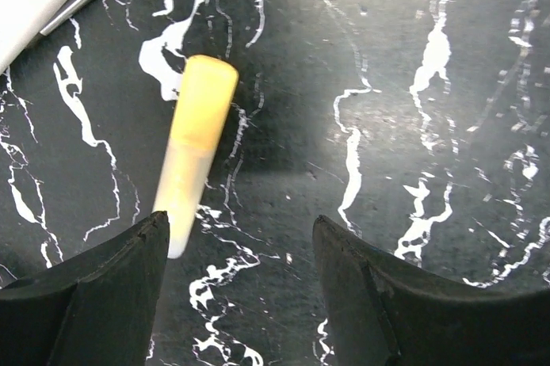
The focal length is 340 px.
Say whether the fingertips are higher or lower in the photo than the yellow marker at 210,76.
The fingertips are lower in the photo.
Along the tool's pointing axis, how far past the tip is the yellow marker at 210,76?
Approx. 2.0 inches.
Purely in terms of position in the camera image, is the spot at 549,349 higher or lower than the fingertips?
The spot at 549,349 is lower in the camera image.
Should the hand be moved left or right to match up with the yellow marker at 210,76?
For the yellow marker at 210,76, it's left.
